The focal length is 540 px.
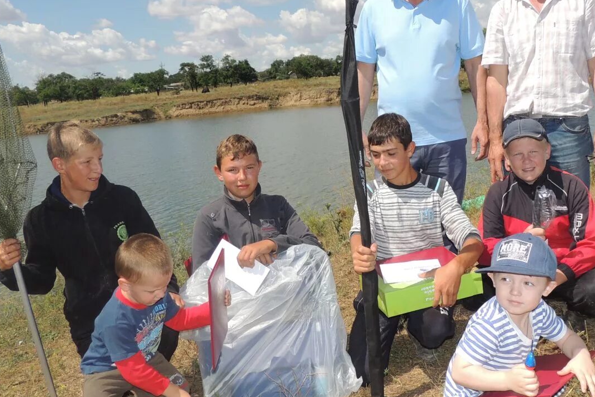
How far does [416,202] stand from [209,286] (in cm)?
128

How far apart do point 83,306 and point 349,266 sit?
8.37 ft

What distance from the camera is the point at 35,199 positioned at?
47.9ft

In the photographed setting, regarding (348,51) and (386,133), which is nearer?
(348,51)

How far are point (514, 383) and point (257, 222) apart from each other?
74.9 inches

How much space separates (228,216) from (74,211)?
3.01 feet

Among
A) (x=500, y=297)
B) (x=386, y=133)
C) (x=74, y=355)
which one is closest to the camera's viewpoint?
(x=500, y=297)

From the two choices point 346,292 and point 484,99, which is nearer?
point 484,99

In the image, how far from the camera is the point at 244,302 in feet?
9.63

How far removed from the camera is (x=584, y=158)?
3377 millimetres

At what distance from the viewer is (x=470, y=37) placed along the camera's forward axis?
3.65 m

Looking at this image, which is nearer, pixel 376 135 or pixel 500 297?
pixel 500 297

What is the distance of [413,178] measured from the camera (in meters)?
3.20

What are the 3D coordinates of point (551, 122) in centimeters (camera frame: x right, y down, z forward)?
(169, -51, 340)

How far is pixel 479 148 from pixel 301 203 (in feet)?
22.0

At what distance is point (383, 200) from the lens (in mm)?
3223

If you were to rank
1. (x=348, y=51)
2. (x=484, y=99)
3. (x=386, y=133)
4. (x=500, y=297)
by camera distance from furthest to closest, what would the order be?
(x=484, y=99) → (x=386, y=133) → (x=348, y=51) → (x=500, y=297)

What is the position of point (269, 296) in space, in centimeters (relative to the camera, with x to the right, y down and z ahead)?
(-14, 52, 291)

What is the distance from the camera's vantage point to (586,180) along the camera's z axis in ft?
11.4

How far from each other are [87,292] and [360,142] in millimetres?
2026

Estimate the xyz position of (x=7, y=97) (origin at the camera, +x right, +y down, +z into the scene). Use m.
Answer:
(-1.71, -0.61, 3.40)

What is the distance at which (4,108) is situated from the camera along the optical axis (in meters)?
3.37

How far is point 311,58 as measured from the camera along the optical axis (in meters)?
76.7
